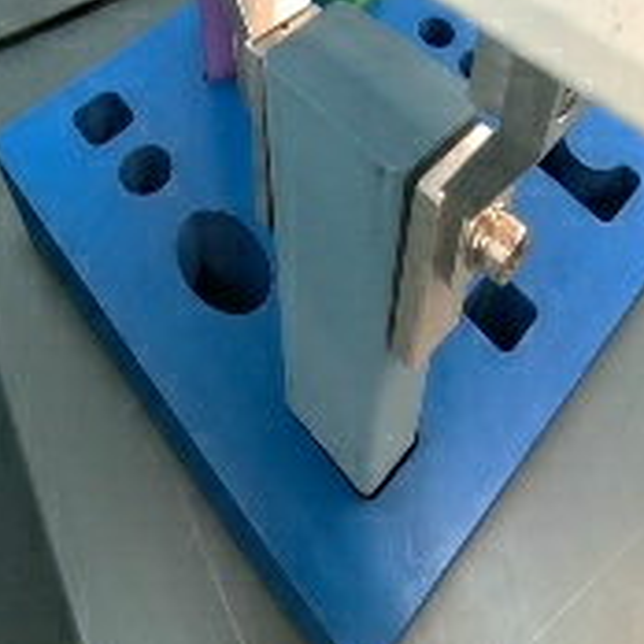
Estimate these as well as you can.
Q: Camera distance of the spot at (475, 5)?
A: approximately 7.8cm
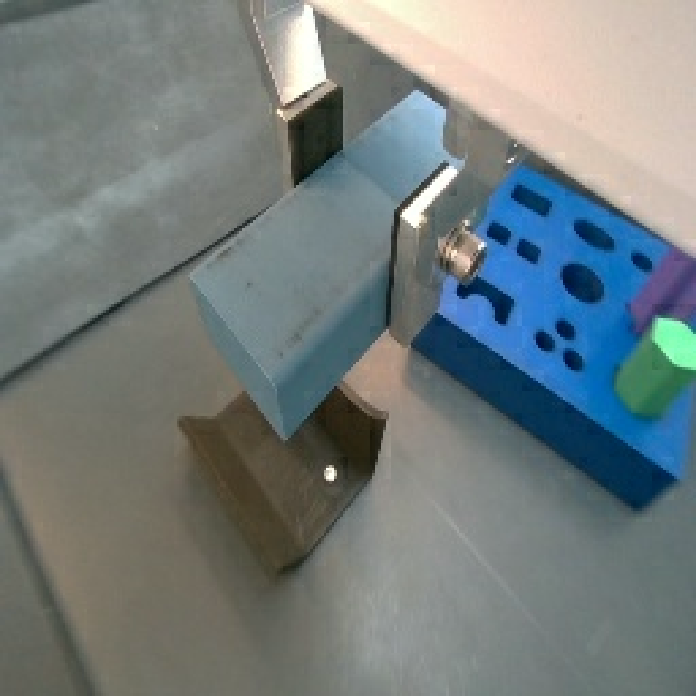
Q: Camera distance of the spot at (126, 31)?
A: approximately 42.1cm
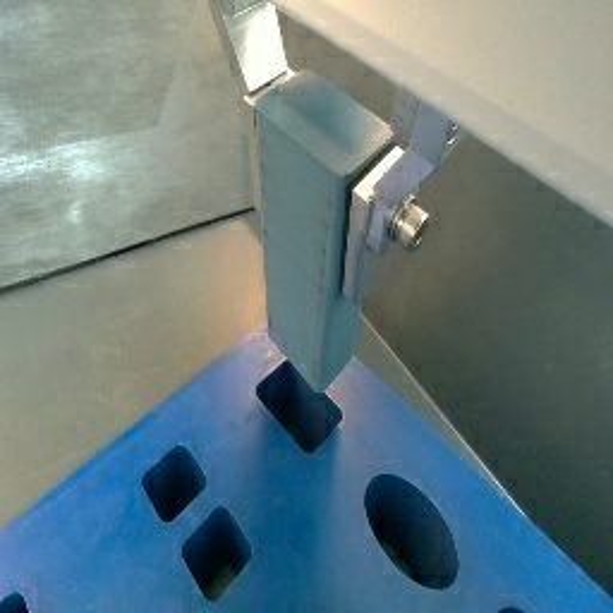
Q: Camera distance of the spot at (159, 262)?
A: approximately 34.2cm
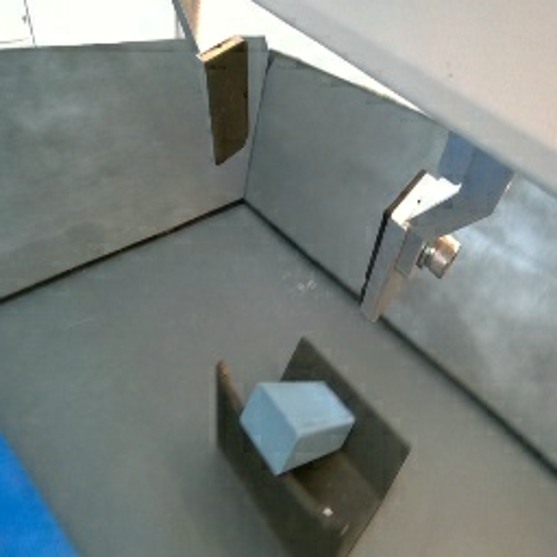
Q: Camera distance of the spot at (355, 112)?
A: approximately 49.7cm
